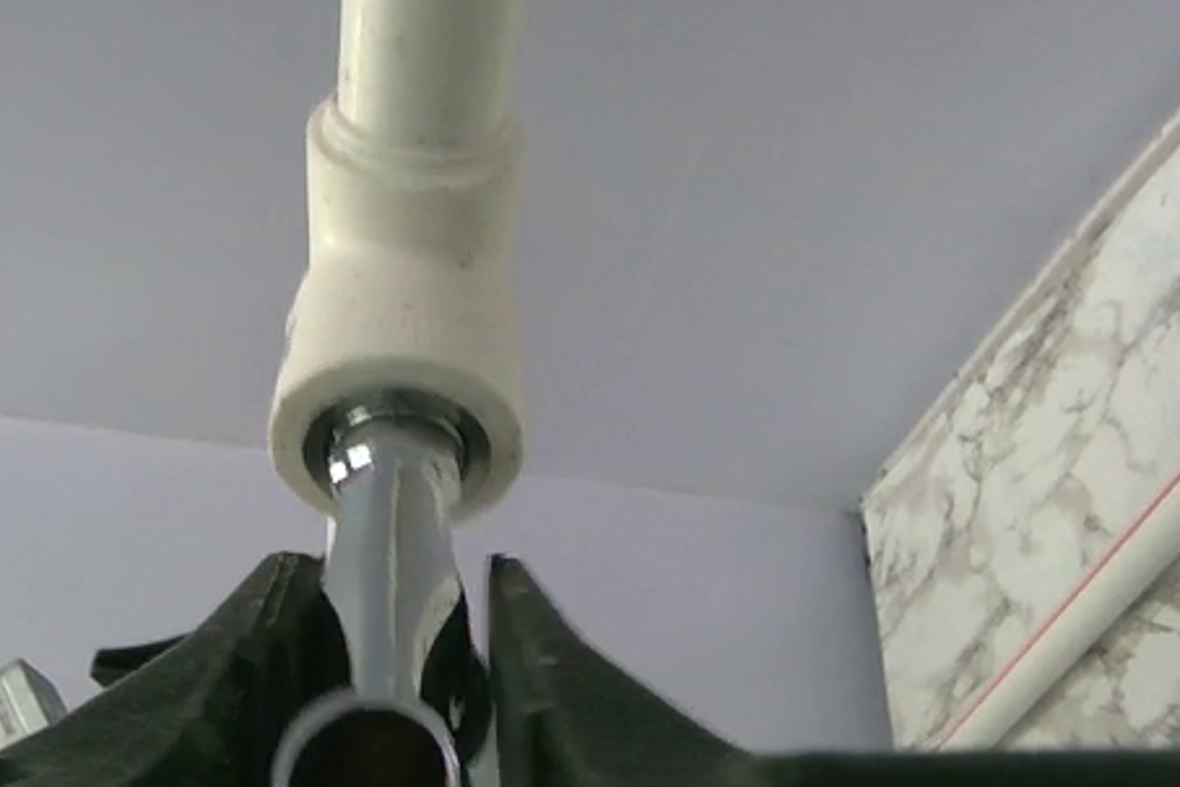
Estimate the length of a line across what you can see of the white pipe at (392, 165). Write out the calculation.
Real size: about 3.1 cm
Opposite edges: (309, 162), (519, 171)
Size in pixels = sqrt((519 - 309)^2 + (171 - 162)^2) = 210 px
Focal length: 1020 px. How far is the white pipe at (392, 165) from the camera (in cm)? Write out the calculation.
Distance = focal length * real size / size in pixels = 1020 * 3.1 / 210 = 15.1 cm
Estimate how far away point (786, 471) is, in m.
0.86
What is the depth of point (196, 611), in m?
0.80
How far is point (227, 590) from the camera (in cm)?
81.0
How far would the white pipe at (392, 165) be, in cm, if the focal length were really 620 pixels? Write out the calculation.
Distance = focal length * real size / size in pixels = 620 * 3.1 / 210 = 9.2 cm
